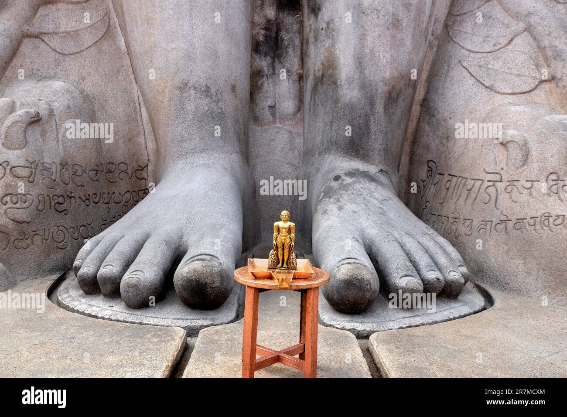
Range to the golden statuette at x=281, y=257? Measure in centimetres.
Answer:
458.5
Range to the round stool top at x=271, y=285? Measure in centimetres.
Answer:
445.8
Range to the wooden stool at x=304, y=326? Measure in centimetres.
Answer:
489.6
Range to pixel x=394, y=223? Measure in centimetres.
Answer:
646.7
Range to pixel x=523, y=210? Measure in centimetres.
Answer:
667.8
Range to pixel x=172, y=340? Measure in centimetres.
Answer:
521.9
